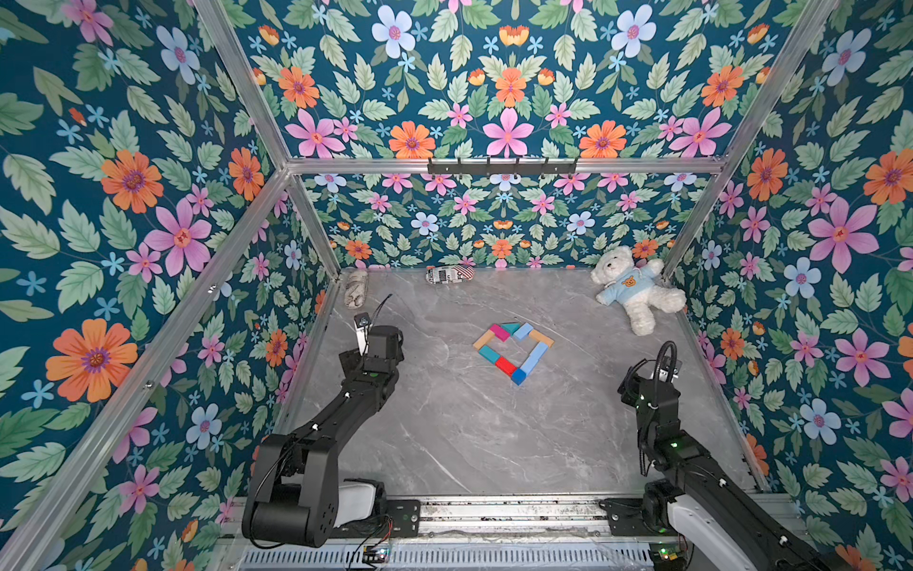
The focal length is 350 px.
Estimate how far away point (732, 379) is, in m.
0.959
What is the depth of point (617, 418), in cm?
89.4
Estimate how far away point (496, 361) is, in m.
0.975
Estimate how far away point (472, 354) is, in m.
1.017
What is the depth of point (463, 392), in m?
0.944
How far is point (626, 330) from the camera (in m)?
1.074
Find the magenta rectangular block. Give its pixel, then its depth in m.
(500, 333), 1.050 m
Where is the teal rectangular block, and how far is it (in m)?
(487, 351), 1.017 m
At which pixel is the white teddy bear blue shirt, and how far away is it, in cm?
(628, 282), 107.7 cm
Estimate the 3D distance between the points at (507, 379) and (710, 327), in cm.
63.7
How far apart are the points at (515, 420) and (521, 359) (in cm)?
17.8
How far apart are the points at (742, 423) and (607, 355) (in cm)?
37.6
